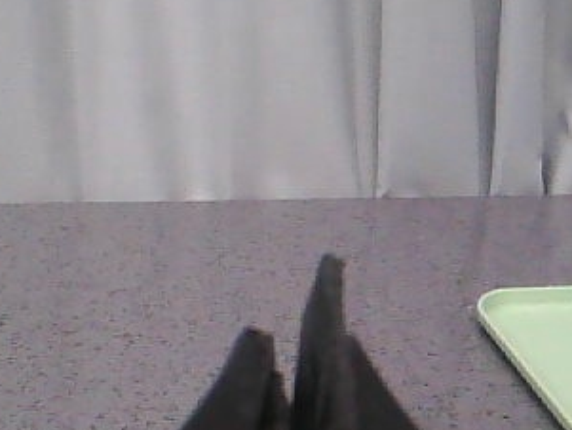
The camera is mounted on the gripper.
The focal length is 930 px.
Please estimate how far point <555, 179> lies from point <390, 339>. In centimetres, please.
Roughly 37.5 centimetres.
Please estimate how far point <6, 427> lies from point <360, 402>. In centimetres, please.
Roughly 42.0 centimetres.
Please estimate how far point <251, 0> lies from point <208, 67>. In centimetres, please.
Roughly 6.7 centimetres.
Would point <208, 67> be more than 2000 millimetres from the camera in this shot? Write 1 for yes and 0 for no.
0
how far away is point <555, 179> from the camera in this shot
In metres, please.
Roughly 0.884 metres from the viewpoint.
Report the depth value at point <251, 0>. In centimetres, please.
77.3 centimetres or so.
